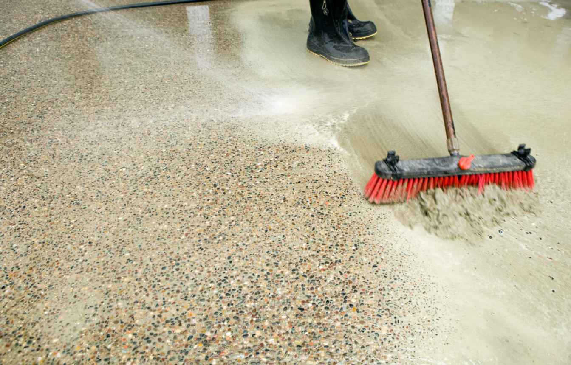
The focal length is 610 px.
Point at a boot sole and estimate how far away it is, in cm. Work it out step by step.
Pixel: (338, 63)
Edge pixels: (305, 49), (366, 64)
Size in pixels = √((366 − 305)² + (64 − 49)²) = 63 px
True size ≈ 27.0 cm
Depth = focal length × true size / size in pixels = 610 × 27.0 / 63 = 261.4 cm
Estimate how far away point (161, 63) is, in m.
2.686
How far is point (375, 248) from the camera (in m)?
1.746
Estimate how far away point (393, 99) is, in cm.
237.7
